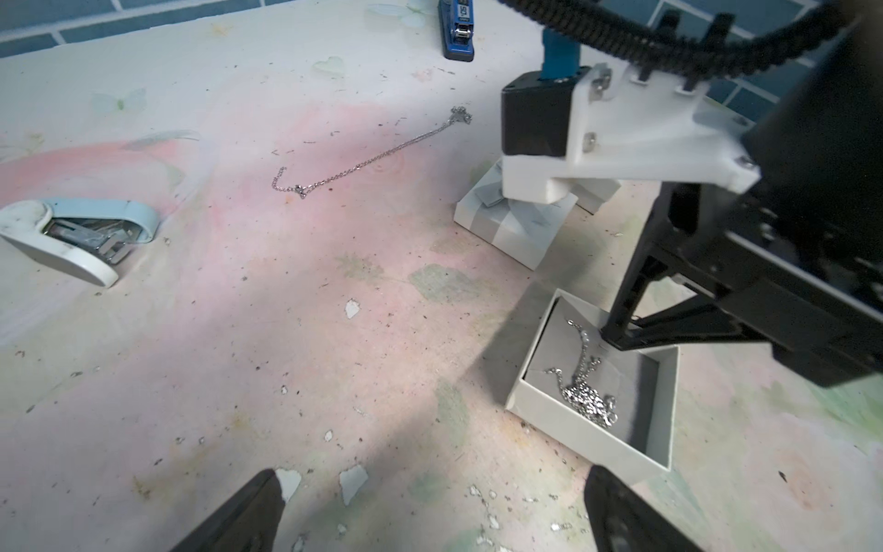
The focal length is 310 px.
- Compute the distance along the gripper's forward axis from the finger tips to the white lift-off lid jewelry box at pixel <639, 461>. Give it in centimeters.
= 4
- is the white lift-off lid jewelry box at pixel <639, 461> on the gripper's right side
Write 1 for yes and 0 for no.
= 1
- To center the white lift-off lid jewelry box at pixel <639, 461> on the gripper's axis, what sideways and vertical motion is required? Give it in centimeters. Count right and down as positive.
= 10, 5
